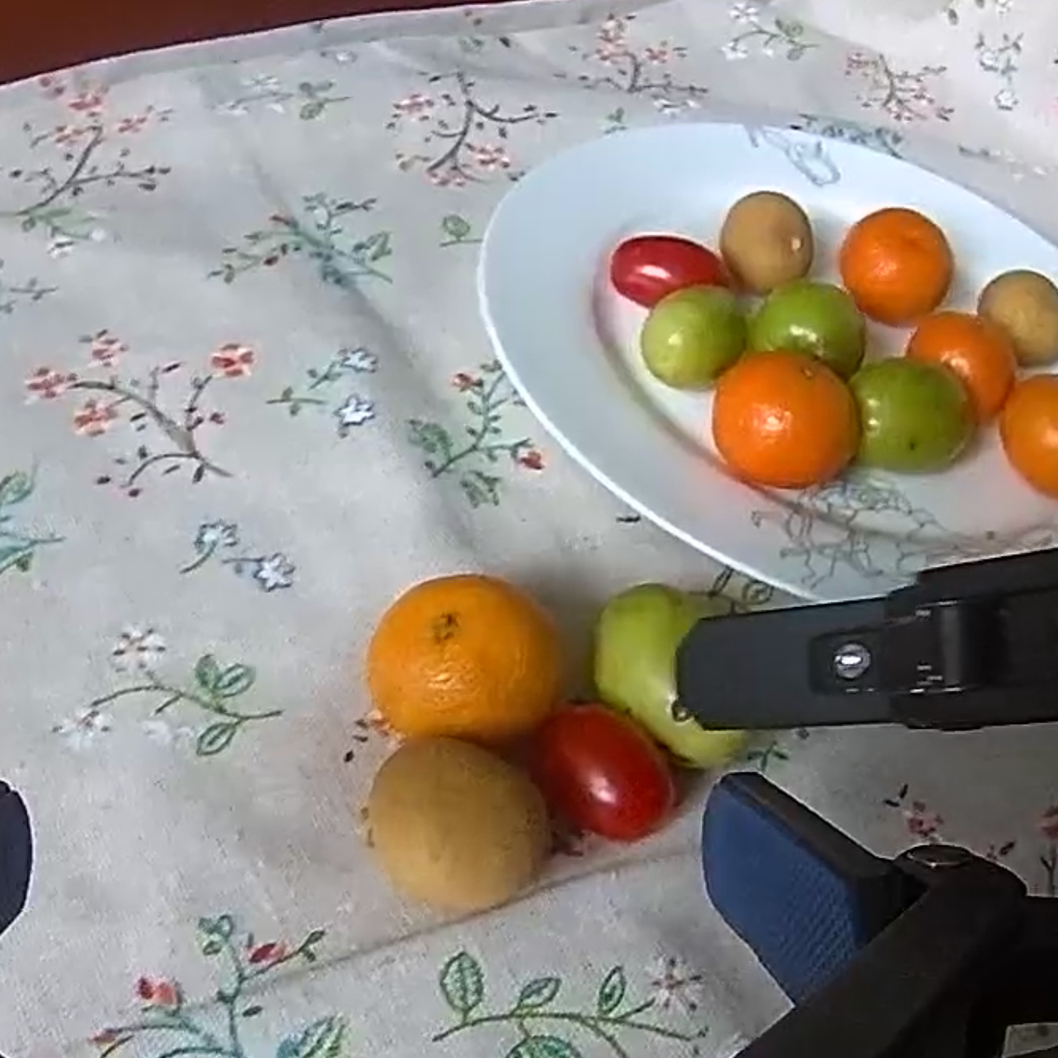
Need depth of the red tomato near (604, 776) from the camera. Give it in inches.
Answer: roughly 7.7 in
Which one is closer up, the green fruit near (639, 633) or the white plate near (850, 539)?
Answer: the green fruit
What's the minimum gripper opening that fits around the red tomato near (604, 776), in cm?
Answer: roughly 2.7 cm
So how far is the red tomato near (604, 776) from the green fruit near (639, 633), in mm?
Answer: roughly 28 mm
